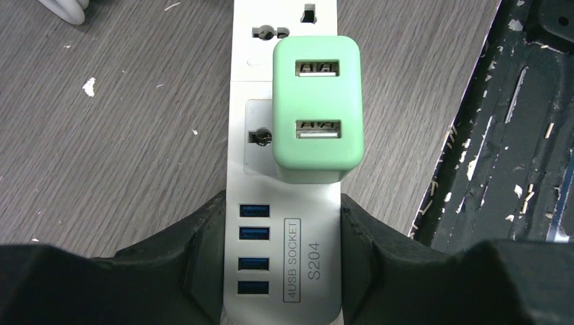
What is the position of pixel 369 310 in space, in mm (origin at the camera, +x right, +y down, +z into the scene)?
(24, 42, 84)

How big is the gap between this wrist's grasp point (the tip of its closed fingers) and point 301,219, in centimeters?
3.1

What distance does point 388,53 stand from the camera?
17.1 cm

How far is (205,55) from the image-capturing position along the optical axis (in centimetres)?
16.4

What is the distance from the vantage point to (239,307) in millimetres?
115

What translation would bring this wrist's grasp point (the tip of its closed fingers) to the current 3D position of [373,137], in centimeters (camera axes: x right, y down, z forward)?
(5.1, -3.3, 1.3)

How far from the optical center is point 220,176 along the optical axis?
15.4cm

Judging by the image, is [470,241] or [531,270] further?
[470,241]

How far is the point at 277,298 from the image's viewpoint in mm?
115

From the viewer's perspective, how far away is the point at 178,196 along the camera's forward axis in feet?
0.498

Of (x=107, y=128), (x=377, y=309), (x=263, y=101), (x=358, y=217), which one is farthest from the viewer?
(x=107, y=128)

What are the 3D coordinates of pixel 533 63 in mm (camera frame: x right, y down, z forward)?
(149, -61, 174)

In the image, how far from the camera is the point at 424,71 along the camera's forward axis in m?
0.171

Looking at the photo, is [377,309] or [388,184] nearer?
[377,309]

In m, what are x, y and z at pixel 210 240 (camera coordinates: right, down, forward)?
(-0.027, 0.027, 0.103)

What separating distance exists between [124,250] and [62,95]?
5.03 inches

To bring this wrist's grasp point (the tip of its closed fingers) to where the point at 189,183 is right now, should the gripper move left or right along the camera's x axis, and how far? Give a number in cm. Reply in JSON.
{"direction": "left", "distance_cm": 4.9}

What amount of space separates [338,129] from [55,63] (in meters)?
0.166

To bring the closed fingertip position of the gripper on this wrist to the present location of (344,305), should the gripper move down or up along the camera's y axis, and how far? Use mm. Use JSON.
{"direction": "down", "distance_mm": 40}

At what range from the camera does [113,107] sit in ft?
0.514

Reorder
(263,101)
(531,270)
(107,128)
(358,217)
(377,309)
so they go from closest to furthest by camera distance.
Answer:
(531,270) < (377,309) < (358,217) < (263,101) < (107,128)

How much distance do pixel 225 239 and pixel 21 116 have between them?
13.2cm

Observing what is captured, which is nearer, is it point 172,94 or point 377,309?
point 377,309

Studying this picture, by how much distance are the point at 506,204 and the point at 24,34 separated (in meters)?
0.283

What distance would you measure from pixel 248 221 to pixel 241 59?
7.1 centimetres

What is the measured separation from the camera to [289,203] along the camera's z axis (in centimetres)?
12.1

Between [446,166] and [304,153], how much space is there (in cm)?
11.7
